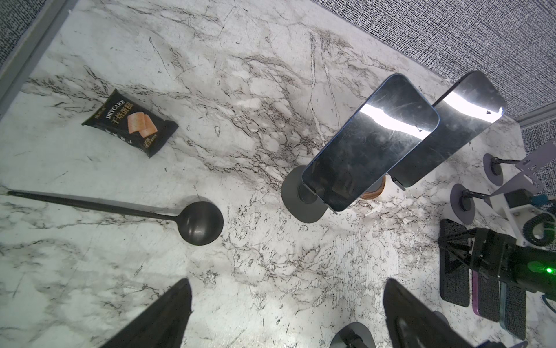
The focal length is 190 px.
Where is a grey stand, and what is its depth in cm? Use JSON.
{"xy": [304, 203], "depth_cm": 29.6}
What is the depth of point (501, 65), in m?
0.518
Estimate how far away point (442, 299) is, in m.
0.353
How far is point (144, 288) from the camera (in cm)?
21.0
